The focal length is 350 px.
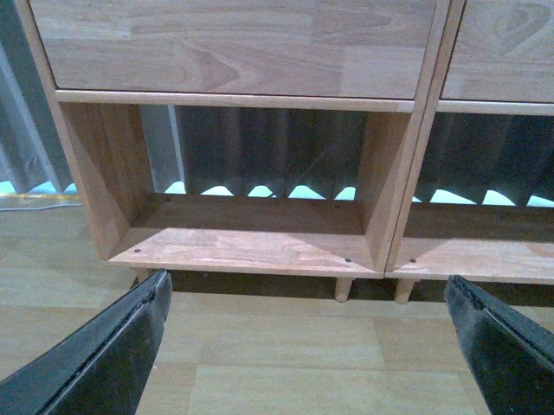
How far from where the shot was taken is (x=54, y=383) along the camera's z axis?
6.0cm

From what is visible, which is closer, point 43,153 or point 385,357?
point 385,357

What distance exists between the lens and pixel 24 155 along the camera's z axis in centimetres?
100.4

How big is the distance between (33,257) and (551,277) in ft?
3.885

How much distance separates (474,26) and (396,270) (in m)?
0.449

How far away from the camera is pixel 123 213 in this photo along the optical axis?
77.6cm

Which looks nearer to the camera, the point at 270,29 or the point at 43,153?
the point at 270,29

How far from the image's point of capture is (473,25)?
45.3cm

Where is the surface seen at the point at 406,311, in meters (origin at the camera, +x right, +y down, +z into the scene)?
(0.285, 0.219, 0.757)

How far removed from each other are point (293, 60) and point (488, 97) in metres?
0.291

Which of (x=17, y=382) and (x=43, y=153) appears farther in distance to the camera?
(x=43, y=153)

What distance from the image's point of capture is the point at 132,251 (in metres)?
0.752

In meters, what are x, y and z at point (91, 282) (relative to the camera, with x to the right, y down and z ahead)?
(-0.427, 0.161, 0.790)

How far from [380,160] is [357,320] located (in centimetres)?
34.2

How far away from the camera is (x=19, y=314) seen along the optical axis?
2.428 ft

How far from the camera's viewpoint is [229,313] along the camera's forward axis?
74.9 cm

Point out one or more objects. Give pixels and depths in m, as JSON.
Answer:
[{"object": "wood floor", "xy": [286, 354], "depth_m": 0.678}]

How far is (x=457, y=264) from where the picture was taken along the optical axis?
72.6cm
